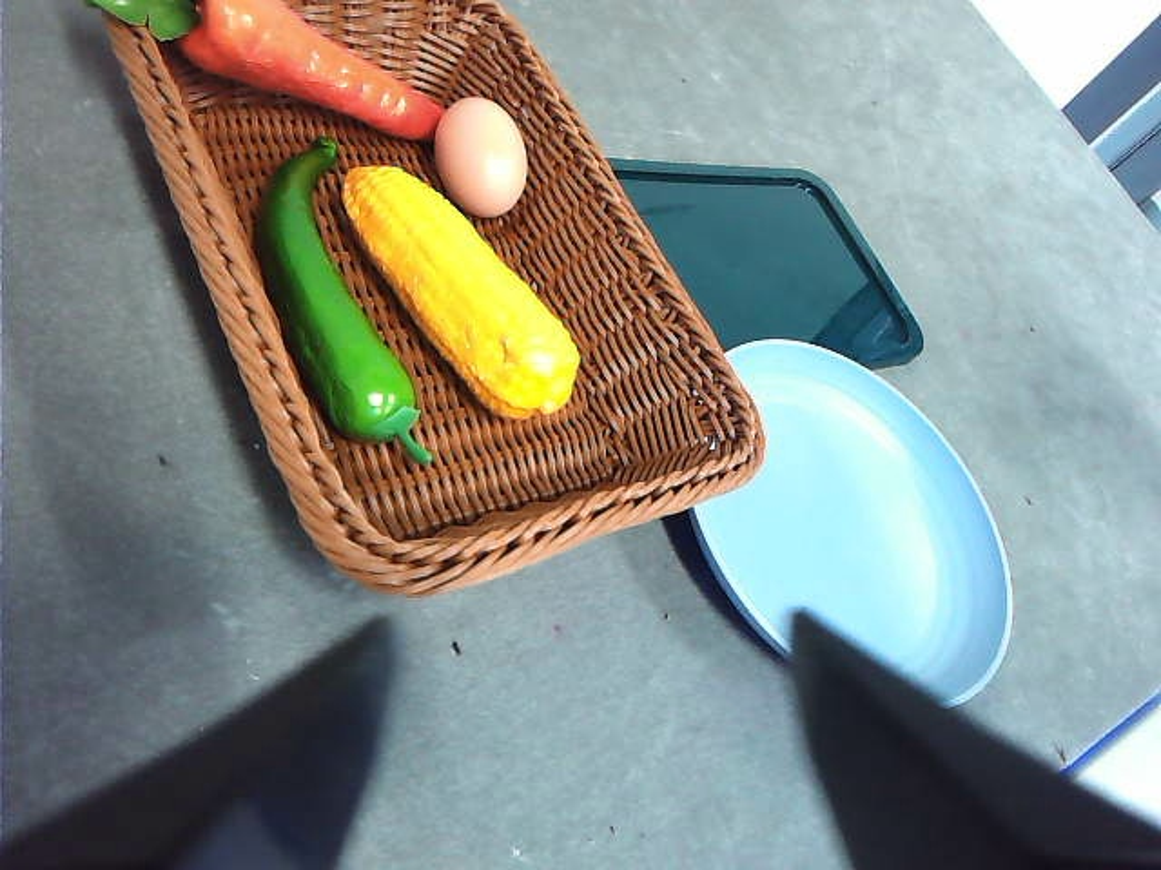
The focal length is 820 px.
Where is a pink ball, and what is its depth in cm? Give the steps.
Location: (481, 153)
Edges: (473, 99), (488, 216)
Apparent size = √((488 − 473)² + (216 − 99)²) = 118 px
Actual size ≈ 5.7 cm
Distance = focal length × actual size ÷ apparent size = 820 × 5.7 ÷ 118 = 39.6 cm
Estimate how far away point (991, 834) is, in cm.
7.0
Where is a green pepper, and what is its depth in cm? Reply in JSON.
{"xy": [331, 325], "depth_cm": 30.4}
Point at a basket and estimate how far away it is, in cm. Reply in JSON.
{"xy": [699, 475], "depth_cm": 32.1}
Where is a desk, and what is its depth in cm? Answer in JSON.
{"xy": [546, 727], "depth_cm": 30.8}
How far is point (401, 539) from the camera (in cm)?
30.8
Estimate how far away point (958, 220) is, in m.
0.689
